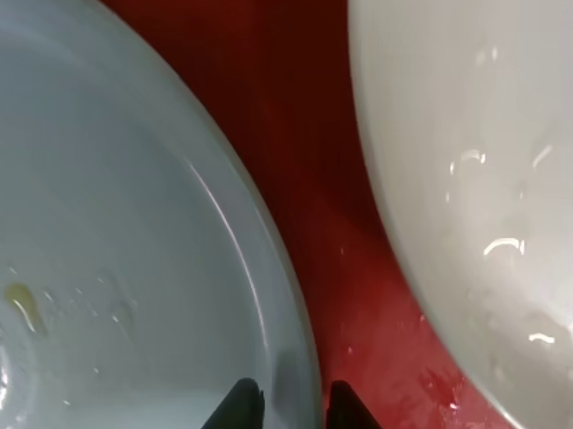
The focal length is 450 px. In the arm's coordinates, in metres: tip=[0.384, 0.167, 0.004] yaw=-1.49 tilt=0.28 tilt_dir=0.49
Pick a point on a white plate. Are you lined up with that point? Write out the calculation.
White plate: at (549, 117)
Where the gripper would land: (291, 390)
Error right in the image ≈ 0.048 m
Error up in the image ≈ 0.057 m
Image right, in the arm's axes = (cos(yaw), sin(yaw)) = (cos(-1.49), sin(-1.49)) = (0.081, -0.997)
Image up, in the arm's axes = (-sin(yaw), cos(yaw)) = (0.997, 0.081)
Move = error right * image right + error up * image up = 0.048 * (0.081, -0.997) + 0.057 * (0.997, 0.081) = (0.061, -0.043) m
Target = tip + move = (0.384, 0.167) + (0.061, -0.043) = (0.445, 0.124) m
Distance to move = sqrt(0.061^2 + (-0.043)^2) = 0.075 m
Lined up (within 0.02 m)? 0.075 >= 0.02, so no
